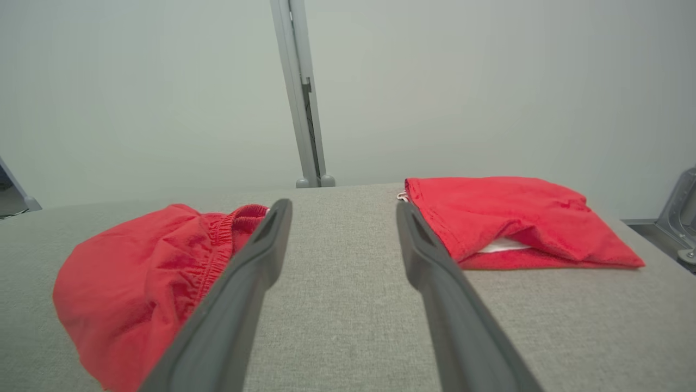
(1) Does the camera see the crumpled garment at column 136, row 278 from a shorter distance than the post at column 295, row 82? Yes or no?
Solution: Yes.
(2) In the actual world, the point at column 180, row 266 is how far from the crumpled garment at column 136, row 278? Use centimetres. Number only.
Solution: 3.2
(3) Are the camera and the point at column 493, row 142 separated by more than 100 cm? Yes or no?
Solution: No.
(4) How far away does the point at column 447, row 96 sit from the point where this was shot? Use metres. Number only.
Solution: 0.625
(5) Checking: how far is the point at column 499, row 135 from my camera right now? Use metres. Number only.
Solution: 0.662
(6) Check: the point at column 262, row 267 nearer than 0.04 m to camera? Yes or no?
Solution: No.
